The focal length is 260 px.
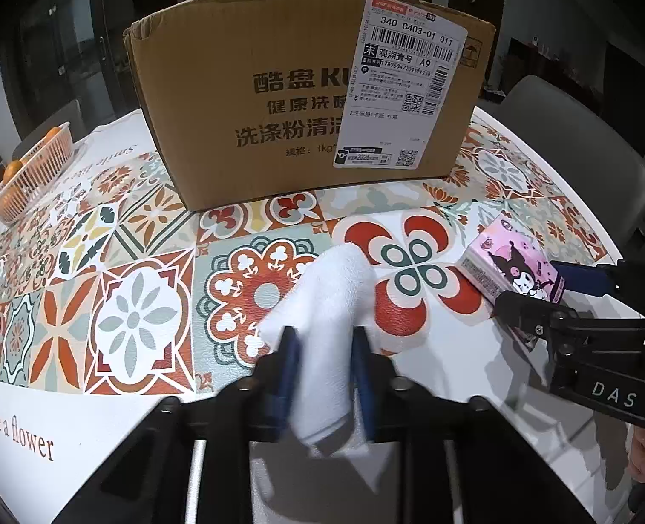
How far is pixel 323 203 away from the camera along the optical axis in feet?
0.613

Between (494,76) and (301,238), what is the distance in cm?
299.5

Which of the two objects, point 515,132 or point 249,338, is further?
point 515,132

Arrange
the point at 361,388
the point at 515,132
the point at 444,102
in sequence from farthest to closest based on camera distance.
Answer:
the point at 515,132
the point at 444,102
the point at 361,388

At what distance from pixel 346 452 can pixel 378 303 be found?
8.0cm

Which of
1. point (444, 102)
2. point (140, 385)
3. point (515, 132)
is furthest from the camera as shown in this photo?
point (515, 132)

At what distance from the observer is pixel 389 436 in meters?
0.064

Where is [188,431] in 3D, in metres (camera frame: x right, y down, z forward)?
(-0.043, 0.053, 0.062)

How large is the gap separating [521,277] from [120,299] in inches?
9.90

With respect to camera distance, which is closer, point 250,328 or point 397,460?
point 397,460

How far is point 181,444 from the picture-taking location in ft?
0.178

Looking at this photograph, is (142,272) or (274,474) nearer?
(274,474)

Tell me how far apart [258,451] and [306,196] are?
168 millimetres

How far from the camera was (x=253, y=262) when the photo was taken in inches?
6.13

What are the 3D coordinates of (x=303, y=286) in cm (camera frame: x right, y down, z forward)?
(-1.0, 1.3, 13.4)

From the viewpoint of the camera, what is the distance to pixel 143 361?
115 millimetres

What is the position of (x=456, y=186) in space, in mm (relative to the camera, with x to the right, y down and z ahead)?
(120, -68, 207)

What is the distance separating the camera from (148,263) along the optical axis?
0.508ft

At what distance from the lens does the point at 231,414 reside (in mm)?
62

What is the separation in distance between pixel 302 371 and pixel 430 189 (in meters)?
0.174

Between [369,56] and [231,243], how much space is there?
0.145 m

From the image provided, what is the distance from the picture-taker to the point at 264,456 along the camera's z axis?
9.2 cm

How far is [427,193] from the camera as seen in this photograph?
0.198 m
